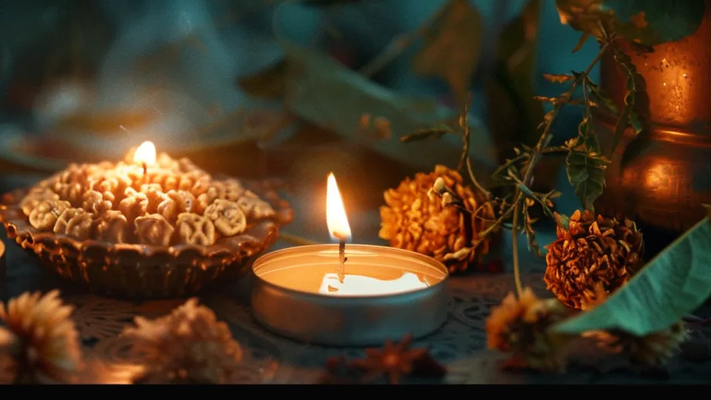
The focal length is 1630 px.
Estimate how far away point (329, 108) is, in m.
0.454
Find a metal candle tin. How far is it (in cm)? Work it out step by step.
Pixel: (350, 308)
Edges: (252, 296), (447, 300)
Span in the image = sqrt((447 - 252)^2 + (300 - 296)^2) = 195 px
Real span: about 3.8 cm
Depth = focal length * real span / span in the image = 1630 * 3.8 / 195 = 31.8 cm
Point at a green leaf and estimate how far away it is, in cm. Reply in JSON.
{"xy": [683, 266], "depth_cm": 30.9}
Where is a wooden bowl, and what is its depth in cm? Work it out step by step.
Pixel: (145, 259)
Edges: (5, 231), (265, 250)
Span in the image = sqrt((265 - 5)^2 + (250 - 231)^2) = 261 px
Real span: about 5.4 cm
Depth = focal length * real span / span in the image = 1630 * 5.4 / 261 = 33.7 cm
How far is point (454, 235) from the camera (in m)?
0.355
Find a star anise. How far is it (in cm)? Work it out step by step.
Pixel: (399, 362)
Edges: (352, 362), (447, 370)
Span in the image = sqrt((447 - 352)^2 + (370 - 362)^2) = 95 px
Real span: about 1.8 cm
Depth = focal length * real span / span in the image = 1630 * 1.8 / 95 = 30.9 cm
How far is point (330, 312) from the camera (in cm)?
31.6
